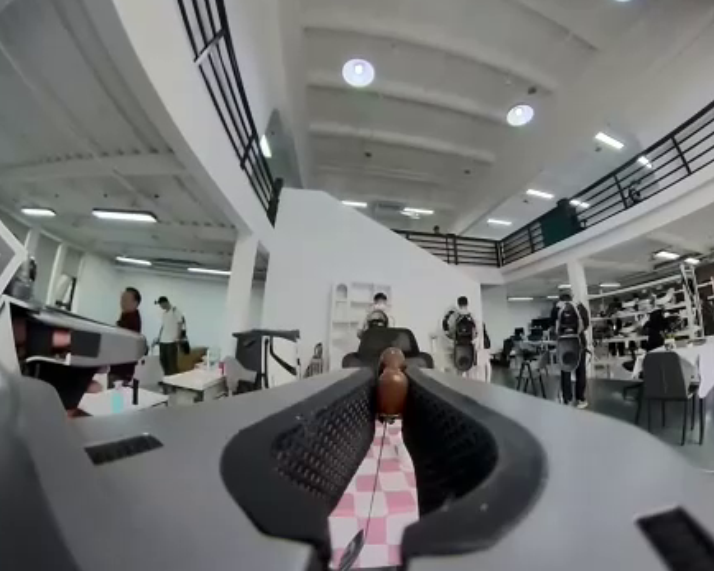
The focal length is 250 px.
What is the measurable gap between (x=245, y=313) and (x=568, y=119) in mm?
9325

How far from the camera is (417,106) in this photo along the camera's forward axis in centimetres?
563.5

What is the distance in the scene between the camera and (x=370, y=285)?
4823 millimetres

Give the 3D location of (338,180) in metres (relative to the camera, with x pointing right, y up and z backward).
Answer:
(-0.809, 4.104, -9.214)

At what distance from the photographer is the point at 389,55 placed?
13.869 feet

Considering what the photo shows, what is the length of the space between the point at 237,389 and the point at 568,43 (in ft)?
28.41

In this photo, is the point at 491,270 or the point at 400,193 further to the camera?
the point at 400,193

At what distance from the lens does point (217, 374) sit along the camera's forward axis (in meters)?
3.16

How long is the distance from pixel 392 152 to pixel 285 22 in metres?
5.36

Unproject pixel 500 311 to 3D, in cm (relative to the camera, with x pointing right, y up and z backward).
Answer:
(560.3, -118.9, -890.8)

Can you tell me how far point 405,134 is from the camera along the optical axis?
6.73 m

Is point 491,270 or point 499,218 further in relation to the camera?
point 499,218

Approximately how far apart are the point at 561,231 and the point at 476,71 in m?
4.67

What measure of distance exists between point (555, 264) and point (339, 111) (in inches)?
284.67

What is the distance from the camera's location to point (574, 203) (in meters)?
4.79

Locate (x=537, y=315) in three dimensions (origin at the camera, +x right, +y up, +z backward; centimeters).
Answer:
(821.6, -164.5, -986.8)

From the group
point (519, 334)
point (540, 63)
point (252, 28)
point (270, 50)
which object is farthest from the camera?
point (519, 334)

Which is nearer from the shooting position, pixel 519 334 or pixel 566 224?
pixel 566 224

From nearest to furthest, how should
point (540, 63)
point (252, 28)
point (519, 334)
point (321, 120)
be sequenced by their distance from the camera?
1. point (252, 28)
2. point (540, 63)
3. point (321, 120)
4. point (519, 334)

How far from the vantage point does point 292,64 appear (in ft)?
12.30

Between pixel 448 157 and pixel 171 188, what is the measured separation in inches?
311.86

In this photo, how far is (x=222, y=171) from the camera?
2525 millimetres

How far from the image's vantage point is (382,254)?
5.07 metres
